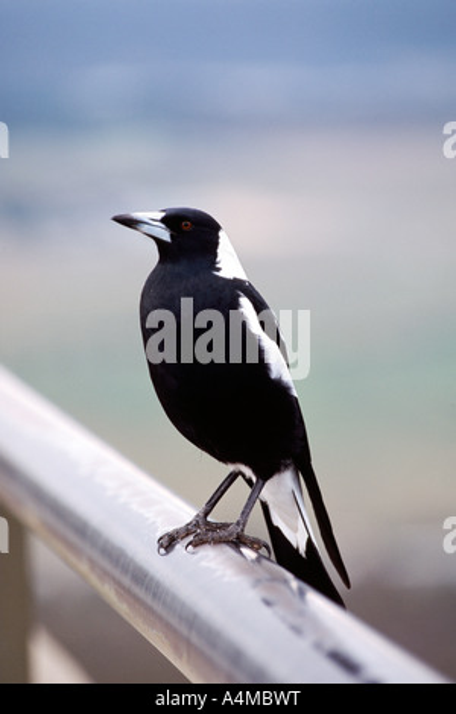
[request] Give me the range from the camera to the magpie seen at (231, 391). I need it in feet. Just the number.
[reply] 4.6
